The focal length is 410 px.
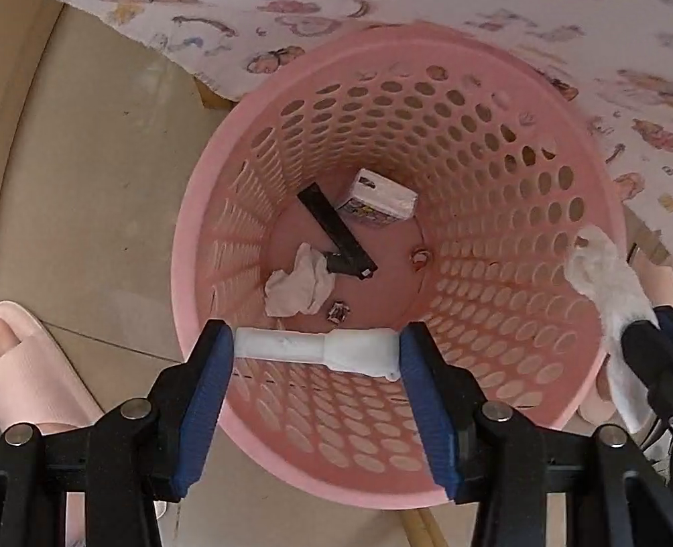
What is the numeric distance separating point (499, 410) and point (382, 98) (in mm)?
197

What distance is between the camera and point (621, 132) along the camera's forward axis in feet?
0.645

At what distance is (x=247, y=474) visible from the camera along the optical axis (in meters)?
0.393

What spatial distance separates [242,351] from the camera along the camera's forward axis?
125 mm

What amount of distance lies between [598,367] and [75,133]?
469mm

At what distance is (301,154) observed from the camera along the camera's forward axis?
0.876 ft

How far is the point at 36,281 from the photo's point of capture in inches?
12.99

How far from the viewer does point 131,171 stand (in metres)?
0.345

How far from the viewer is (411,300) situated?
39.9 cm

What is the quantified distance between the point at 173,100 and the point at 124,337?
0.234 metres

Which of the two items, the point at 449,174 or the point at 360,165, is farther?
the point at 360,165

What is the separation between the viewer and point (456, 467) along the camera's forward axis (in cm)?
7.0

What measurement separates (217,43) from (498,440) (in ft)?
0.662

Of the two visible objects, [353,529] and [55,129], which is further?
[353,529]

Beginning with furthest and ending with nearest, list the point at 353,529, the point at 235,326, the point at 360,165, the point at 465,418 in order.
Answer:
the point at 353,529 → the point at 360,165 → the point at 235,326 → the point at 465,418

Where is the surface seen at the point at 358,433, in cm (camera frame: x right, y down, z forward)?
(1.4, 9.8, 23.9)

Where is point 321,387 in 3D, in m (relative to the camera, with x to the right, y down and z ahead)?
(-0.010, 0.082, 0.288)
